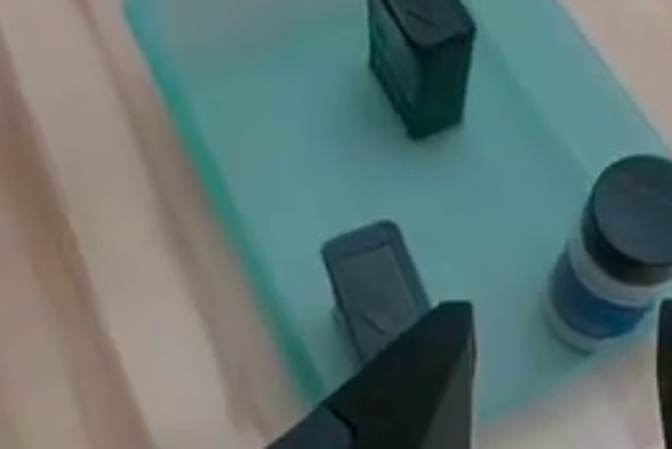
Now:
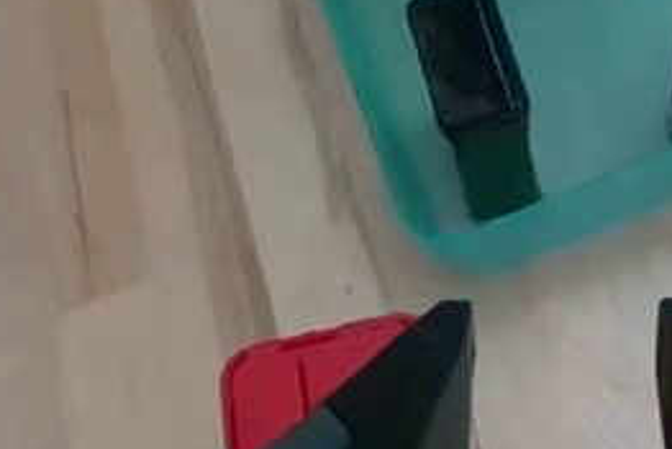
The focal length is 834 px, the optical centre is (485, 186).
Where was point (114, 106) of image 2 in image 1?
out of view
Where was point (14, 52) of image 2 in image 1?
out of view
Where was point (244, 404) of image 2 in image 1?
out of view
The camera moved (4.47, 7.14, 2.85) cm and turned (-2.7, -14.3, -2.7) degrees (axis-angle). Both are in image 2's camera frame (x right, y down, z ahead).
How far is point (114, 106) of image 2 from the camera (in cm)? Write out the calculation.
In image 1: out of view, so can't triangulate
Estimated depth ~ 38.9 cm
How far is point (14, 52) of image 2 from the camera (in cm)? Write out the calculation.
In image 1: out of view, so can't triangulate
Estimated depth ~ 40.9 cm
